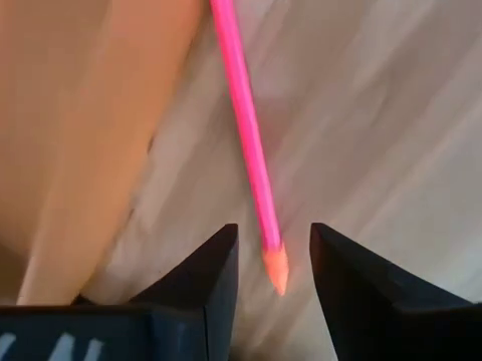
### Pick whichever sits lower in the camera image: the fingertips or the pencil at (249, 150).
the fingertips

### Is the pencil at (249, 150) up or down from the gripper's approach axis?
up

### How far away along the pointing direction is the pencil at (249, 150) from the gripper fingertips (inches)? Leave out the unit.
1.4

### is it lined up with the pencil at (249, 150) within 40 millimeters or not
yes

